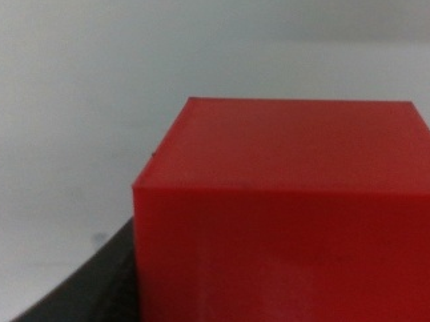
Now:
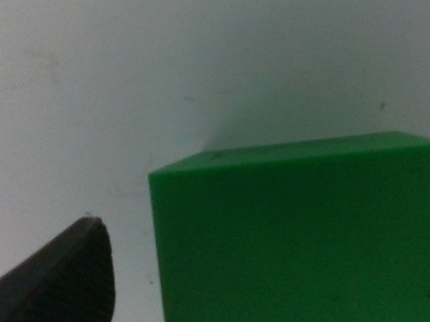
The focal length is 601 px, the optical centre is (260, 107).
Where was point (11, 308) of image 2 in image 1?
on the gripper
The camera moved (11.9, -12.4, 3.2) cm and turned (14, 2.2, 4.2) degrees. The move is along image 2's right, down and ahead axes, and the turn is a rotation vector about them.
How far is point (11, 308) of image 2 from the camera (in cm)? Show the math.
In image 1: it moves with the camera, so can't triangulate
Depth: about 8.3 cm
